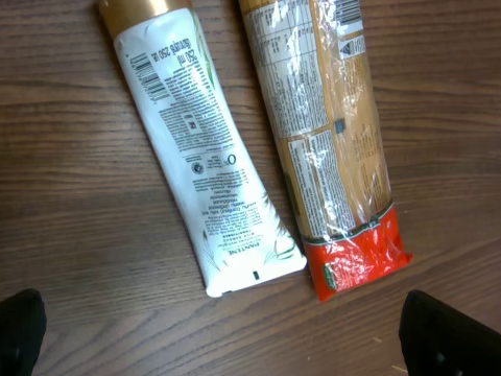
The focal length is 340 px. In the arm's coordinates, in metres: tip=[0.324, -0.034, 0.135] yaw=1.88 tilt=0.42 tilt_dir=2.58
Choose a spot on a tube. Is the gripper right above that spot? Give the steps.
Tube: at (244, 247)
Where the gripper would land: (146, 199)
Offset right in the picture ≈ 0.059 m
Offset up in the picture ≈ -0.028 m
Picture right, in the arm's axes = (cos(yaw), sin(yaw)) = (cos(1.88), sin(1.88)) = (-0.304, 0.953)
Picture up, in the arm's axes = (-sin(yaw), cos(yaw)) = (-0.953, -0.304)
Move = offset right × picture right + offset up × picture up = 0.059 × (-0.304, 0.953) + (-0.028) × (-0.953, -0.304) = (0.009, 0.065) m
Target = tip + move = (0.324, -0.034) + (0.009, 0.065) = (0.333, 0.031) m
Length of the move = √(0.009² + 0.065²) = 0.066 m
Lined up (within 0.02 m)? 0.066 ≥ 0.02, so no
